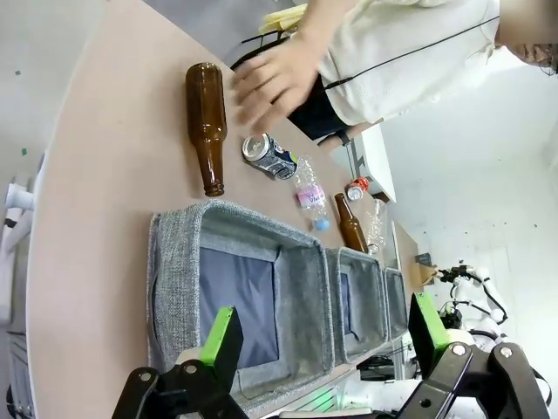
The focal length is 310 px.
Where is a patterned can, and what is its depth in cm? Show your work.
Position in the image: (262, 152)
Edges: (259, 169), (278, 145)
Apparent size = √((278 - 259)² + (169 - 145)²) = 31 px
True size ≈ 5.2 cm
Distance from the camera = focal length × true size / apparent size = 310 × 5.2 / 31 = 52.0 cm
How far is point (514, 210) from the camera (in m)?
2.898
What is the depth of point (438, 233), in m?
3.335
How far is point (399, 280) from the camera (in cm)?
107.4
